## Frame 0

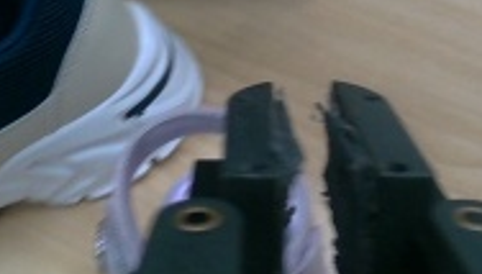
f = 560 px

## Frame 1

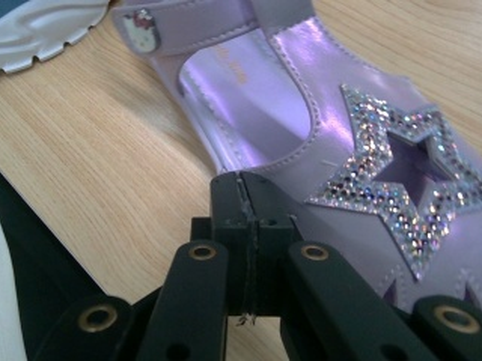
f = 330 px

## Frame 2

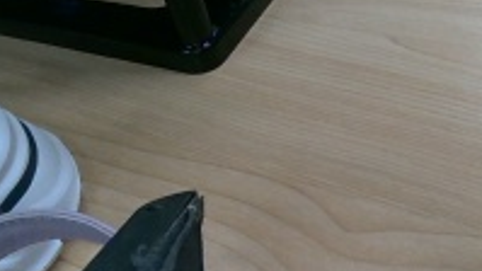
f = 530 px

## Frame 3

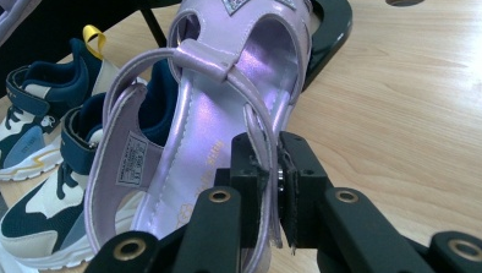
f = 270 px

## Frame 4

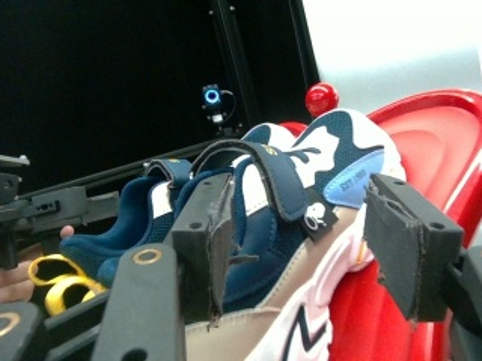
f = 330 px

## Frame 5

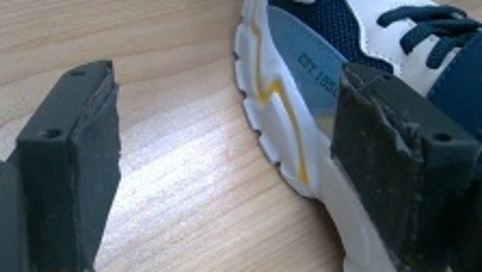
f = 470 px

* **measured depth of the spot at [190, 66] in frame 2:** 26 cm
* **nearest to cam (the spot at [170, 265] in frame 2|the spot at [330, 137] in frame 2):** The spot at [170, 265] in frame 2
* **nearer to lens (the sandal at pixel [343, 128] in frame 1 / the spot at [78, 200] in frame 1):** The sandal at pixel [343, 128] in frame 1
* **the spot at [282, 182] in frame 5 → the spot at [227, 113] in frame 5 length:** 4 cm
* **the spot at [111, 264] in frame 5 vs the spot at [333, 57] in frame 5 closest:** The spot at [111, 264] in frame 5
